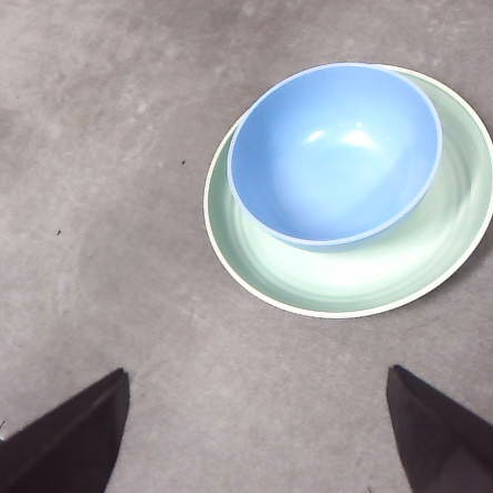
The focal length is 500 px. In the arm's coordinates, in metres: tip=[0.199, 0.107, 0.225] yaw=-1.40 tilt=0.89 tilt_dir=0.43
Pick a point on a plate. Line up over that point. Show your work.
Plate: pixel (337, 281)
Where the gripper would land: (361, 465)
Error right in the picture ≈ -0.004 m
Error up in the picture ≈ 0.116 m
Picture right, in the arm's axes = (cos(yaw), sin(yaw)) = (cos(-1.40), sin(-1.40)) = (0.170, -0.985)
Picture up, in the arm's axes = (-sin(yaw), cos(yaw)) = (0.985, 0.170)
Move = error right · picture right + error up · picture up = -0.004 · (0.170, -0.985) + 0.116 · (0.985, 0.170) = (0.114, 0.024) m
New position = tip + move = (0.199, 0.107) + (0.114, 0.024) = (0.313, 0.131) m
Distance to move = √(0.114² + 0.024²) = 0.116 m
Lined up to begin with (within 0.02 m)? 0.116 ≥ 0.02, so no
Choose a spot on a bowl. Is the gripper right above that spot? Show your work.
Bowl: pixel (336, 153)
Where the gripper would land: (361, 465)
Error right in the picture ≈ 0.002 m
Error up in the picture ≈ 0.225 m
Picture right, in the arm's axes = (cos(yaw), sin(yaw)) = (cos(-1.40), sin(-1.40)) = (0.170, -0.985)
Picture up, in the arm's axes = (-sin(yaw), cos(yaw)) = (0.985, 0.170)
Move = error right · picture right + error up · picture up = 0.002 · (0.170, -0.985) + 0.225 · (0.985, 0.170) = (0.222, 0.036) m
New position = tip + move = (0.199, 0.107) + (0.222, 0.036) = (0.421, 0.143) m
Distance to move = √(0.222² + 0.036²) = 0.225 m
Lined up (within 0.02 m)? 0.225 ≥ 0.02, so no
